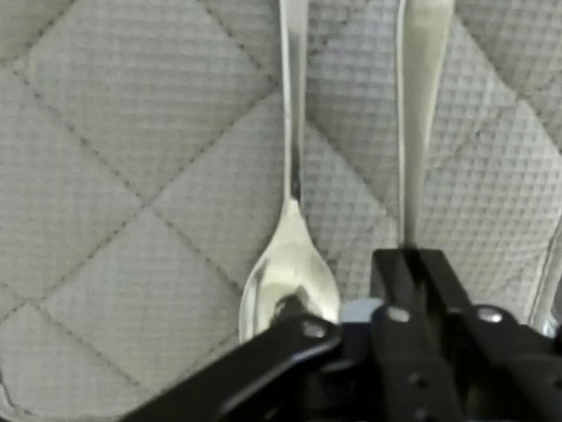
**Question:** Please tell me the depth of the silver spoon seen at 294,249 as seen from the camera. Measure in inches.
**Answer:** 7.3 inches or so.

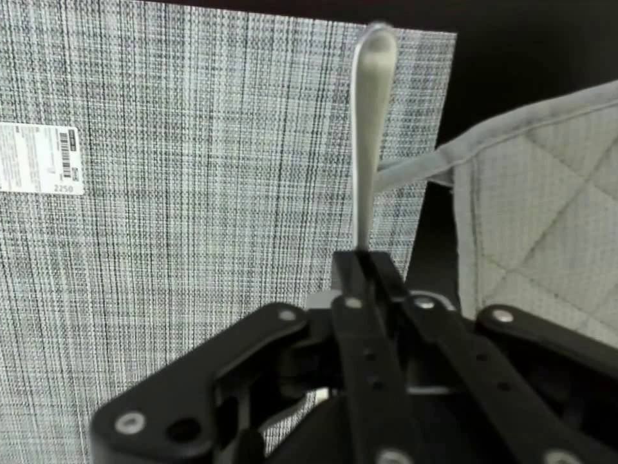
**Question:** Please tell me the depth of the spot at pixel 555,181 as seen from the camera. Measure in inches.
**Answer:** 8.6 inches or so.

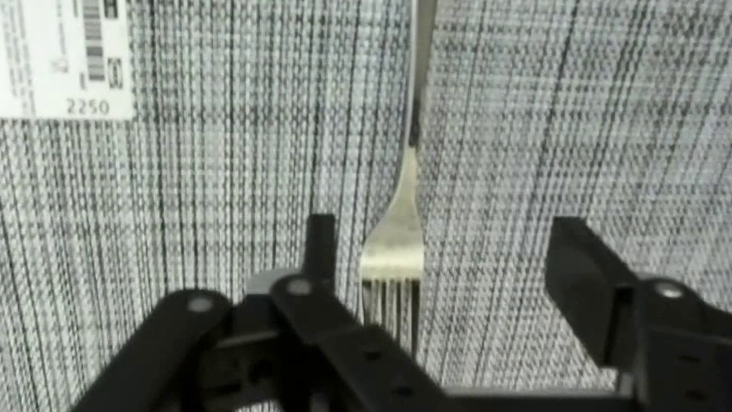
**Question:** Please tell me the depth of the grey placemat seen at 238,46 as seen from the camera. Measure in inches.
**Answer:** 6.8 inches or so.

